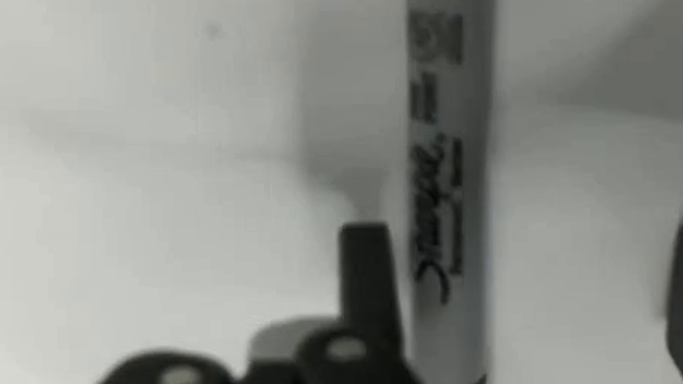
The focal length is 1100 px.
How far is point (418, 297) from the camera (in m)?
0.173
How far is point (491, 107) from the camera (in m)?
0.161
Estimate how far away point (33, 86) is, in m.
0.174
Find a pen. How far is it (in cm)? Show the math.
Pixel: (452, 110)
Opposite edges: (407, 111), (491, 113)
Apparent span = sqrt((491 - 407)^2 + (113 - 111)^2) = 84 px
Real span: about 1.2 cm
Distance from the camera = focal length * real span / apparent span = 1100 * 1.2 / 84 = 15.7 cm
